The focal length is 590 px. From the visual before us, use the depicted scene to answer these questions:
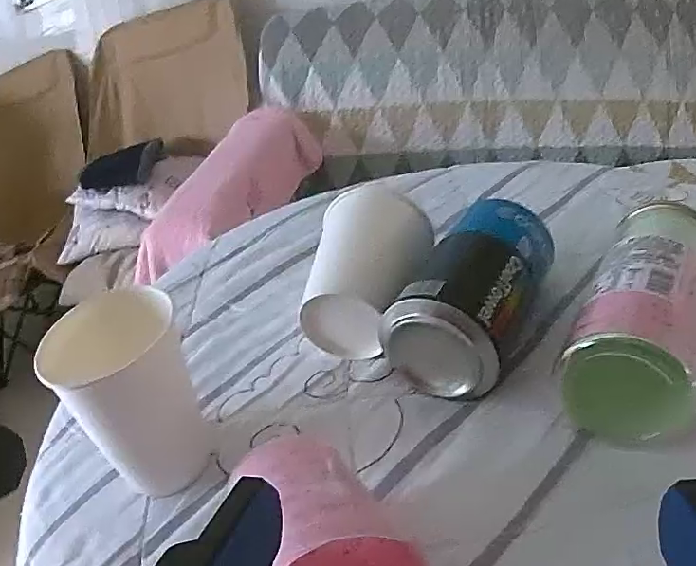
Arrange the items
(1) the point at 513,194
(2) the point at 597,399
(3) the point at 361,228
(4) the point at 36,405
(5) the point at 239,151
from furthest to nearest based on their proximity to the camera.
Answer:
(4) the point at 36,405, (5) the point at 239,151, (1) the point at 513,194, (3) the point at 361,228, (2) the point at 597,399

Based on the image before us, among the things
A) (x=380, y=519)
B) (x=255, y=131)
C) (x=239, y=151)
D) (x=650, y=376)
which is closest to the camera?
(x=380, y=519)

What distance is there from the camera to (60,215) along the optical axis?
1687 millimetres

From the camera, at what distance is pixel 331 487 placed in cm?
19.2

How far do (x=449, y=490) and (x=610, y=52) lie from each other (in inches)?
49.79

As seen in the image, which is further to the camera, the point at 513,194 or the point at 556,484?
the point at 513,194

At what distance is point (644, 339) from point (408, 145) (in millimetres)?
1186

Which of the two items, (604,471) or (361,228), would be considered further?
(361,228)

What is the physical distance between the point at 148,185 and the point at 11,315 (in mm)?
813

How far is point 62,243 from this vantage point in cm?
138.2

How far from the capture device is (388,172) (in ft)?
4.509

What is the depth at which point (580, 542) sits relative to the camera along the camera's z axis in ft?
0.658

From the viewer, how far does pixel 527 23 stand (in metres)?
1.226

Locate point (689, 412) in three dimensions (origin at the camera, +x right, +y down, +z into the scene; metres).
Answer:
(0.140, 0.053, 0.208)

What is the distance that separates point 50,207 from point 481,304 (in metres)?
1.770

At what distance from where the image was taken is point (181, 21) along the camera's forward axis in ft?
4.704

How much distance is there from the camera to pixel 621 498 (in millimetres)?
212

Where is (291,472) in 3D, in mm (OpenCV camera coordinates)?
(-22, 66, 200)

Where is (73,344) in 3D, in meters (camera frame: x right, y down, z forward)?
(-0.130, 0.025, 0.251)

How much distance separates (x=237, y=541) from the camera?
9.4 centimetres

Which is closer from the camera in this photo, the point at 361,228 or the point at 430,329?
the point at 430,329

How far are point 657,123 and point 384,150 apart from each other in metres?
0.653
